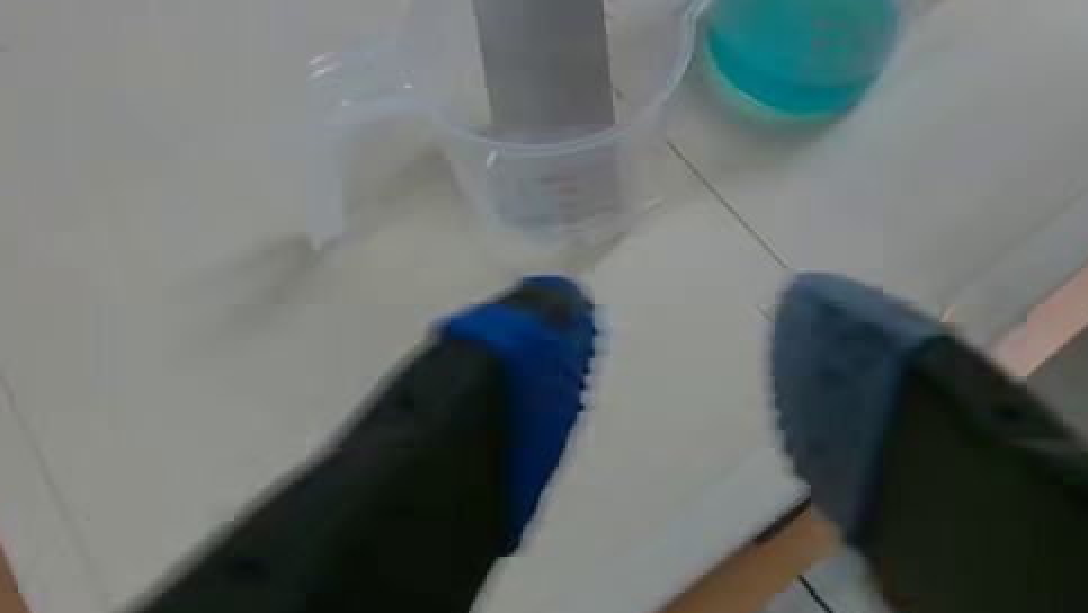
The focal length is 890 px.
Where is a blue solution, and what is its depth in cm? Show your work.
Position in the image: (798, 37)
Edges: (709, 16), (883, 62)
Size in the image = √((883 - 709)² + (62 - 16)²) = 180 px
Real size ≈ 7.2 cm
Distance = focal length × real size / size in the image = 890 × 7.2 / 180 = 35.6 cm
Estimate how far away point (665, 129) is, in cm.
36.5
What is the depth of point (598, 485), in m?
0.30
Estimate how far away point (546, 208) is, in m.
0.33
